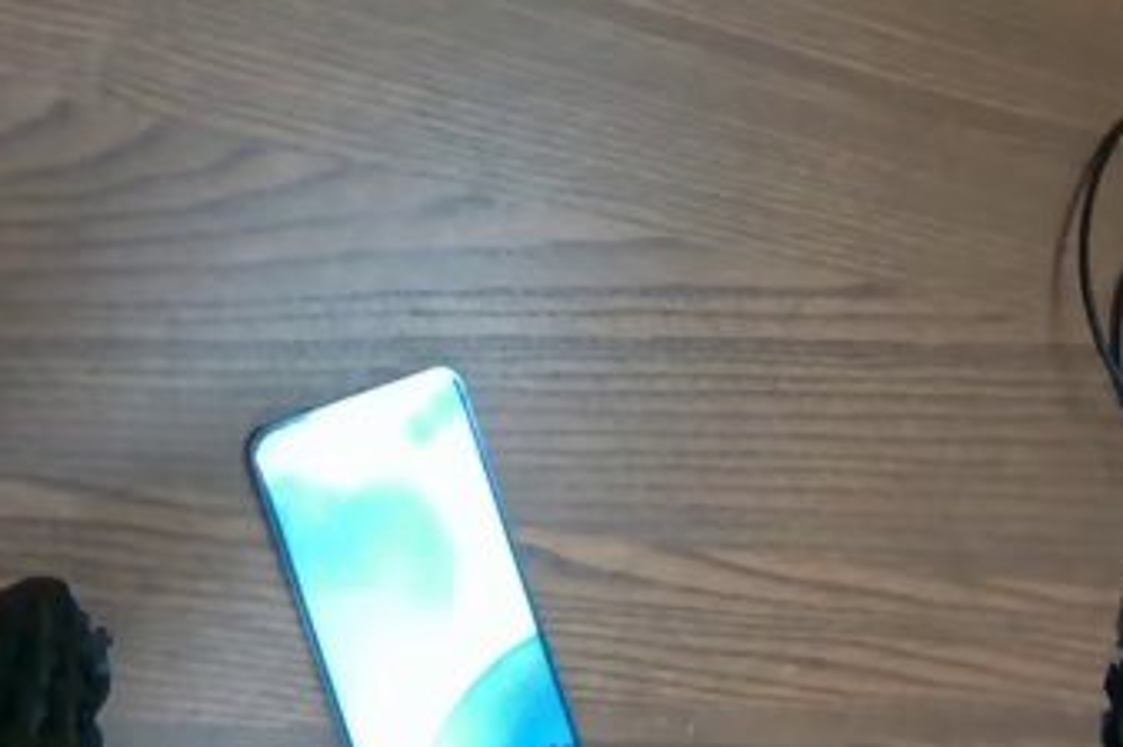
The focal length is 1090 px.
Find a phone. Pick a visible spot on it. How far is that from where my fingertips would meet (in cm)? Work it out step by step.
Where the fingertips would meet: pixel (605, 635), depth ≈ 9.5 cm
Phone: pixel (371, 471), depth ≈ 37.1 cm
Ahead = object depth − fingertip depth = 37.1 − 9.5 = 27.6 cm
Right of the fingertips ≈ -8.3 cm
Down from the fingertips ≈ 4.1 cm
Total distance = √(ahead² + right² + down²) = √(27.6² + (-8.3)² + 4.1²) = 29.1 cm
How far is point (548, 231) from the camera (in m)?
0.419
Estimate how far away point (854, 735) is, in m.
0.442
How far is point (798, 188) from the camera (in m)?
0.466
